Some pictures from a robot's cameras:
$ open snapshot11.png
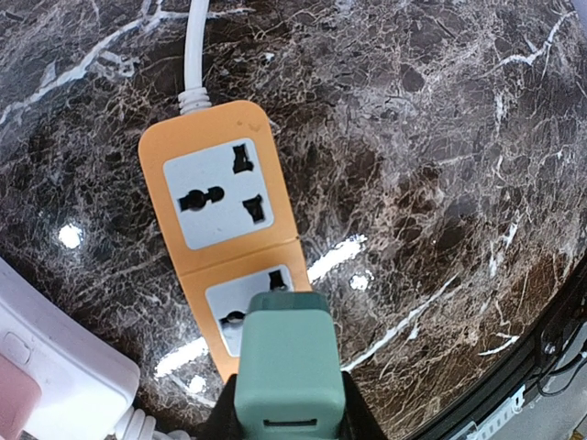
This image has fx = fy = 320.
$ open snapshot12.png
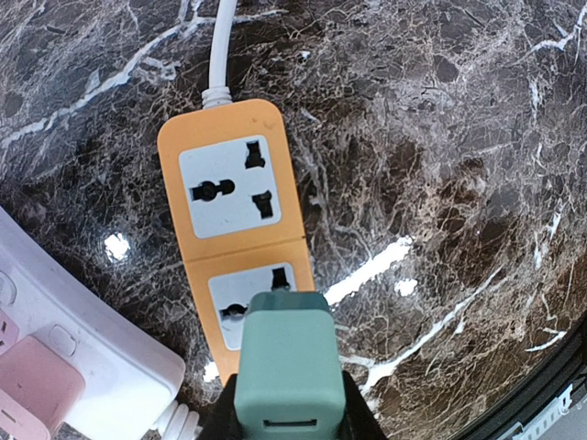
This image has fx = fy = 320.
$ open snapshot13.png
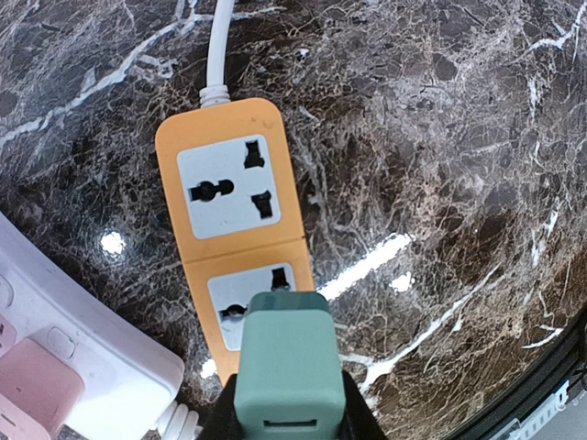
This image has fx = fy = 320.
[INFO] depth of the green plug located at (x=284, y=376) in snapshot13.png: 6.7 cm
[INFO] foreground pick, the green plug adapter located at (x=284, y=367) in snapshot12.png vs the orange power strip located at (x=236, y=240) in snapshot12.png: the green plug adapter
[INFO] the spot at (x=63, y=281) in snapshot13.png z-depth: 13.1 cm
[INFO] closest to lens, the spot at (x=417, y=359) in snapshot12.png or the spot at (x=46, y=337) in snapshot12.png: the spot at (x=46, y=337) in snapshot12.png
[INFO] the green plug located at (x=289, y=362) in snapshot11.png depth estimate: 7.1 cm
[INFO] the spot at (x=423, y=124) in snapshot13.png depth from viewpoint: 14.9 cm
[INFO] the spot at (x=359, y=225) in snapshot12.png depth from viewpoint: 15.3 cm
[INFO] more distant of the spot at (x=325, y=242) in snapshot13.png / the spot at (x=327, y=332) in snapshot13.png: the spot at (x=325, y=242) in snapshot13.png
